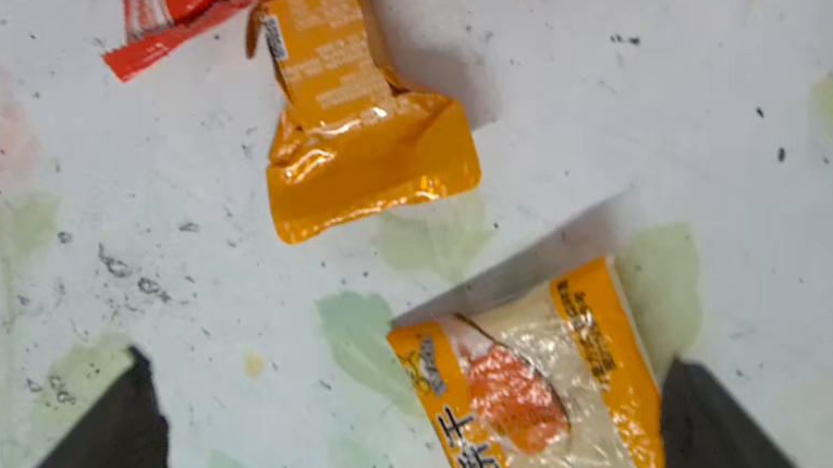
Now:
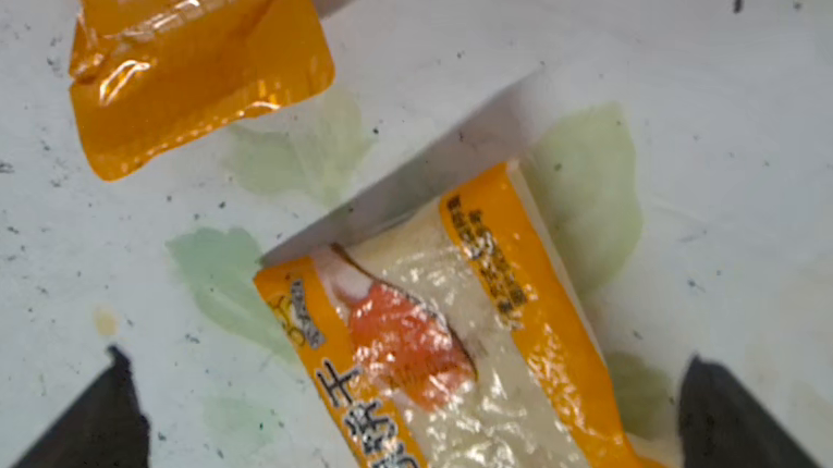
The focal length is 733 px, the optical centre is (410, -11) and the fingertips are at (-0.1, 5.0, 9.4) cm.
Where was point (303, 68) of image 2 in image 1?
[456, 169]
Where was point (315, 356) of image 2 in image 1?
[438, 403]
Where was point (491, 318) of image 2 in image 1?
[586, 380]
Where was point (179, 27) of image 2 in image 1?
[357, 130]
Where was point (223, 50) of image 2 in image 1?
[393, 151]
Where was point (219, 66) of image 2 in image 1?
[389, 163]
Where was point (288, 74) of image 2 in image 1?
[445, 173]
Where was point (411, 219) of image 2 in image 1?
[524, 296]
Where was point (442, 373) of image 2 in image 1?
[542, 424]
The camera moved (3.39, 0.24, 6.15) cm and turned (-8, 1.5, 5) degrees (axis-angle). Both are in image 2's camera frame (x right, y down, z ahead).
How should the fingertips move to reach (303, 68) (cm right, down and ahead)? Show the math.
In image 1: (456, 169)
Lens distortion: small
Corrected for the turn = (456, 169) rotated by (8, -1.5, -5) degrees = (447, 60)
Disparity in x = 447 − 303 = 144 px
Pixels from centre = 447 − 410 = 37 px
Depth = (focal length × move right − pixels from centre × move ahead) / disparity = (733 × 3.39 − 37 × 6.15) / 144 = (2484.87 − 227.55) / 144 = 2257.32 / 144 = 15.7 cm
Right of the camera = (x − centre x) × depth / focal length = (303 − 410) × 15.7 / 733 = -2.3 cm
Down from the camera = (y − centre y) × depth / focal length = (68 − (-11)) × 15.7 / 733 = 1.7 cm
Offset = (right, down, depth) − fingertips = (-2.3, 1.7, 15.7) − (-0.1, 5.0, 9.4) = (-2.2, -3.3, 6.3) cm
Between the fingers? no
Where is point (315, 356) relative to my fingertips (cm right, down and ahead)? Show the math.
In image 1: (438, 403)
Lens distortion: small
Corrected for the turn = (438, 403) rotated by (8, -1.5, -5) degrees = (447, 274)
Disparity in x = 447 − 315 = 132 px
Pixels from centre = 447 − 410 = 37 px
Depth = (focal length × move right − pixels from centre × move ahead) / disparity = (733 × 3.39 − 37 × 6.15) / 132 = (2484.87 − 227.55) / 132 = 2257.32 / 132 = 17.1 cm
Right of the camera ≈ -2.2 cm
Down from the camera ≈ 7.9 cm
Offset = (right, down, depth) − fingertips = (-2.2, 7.9, 17.1) − (-0.1, 5.0, 9.4) = (-2.1, 2.9, 7.7) cm
Between the fingers? no
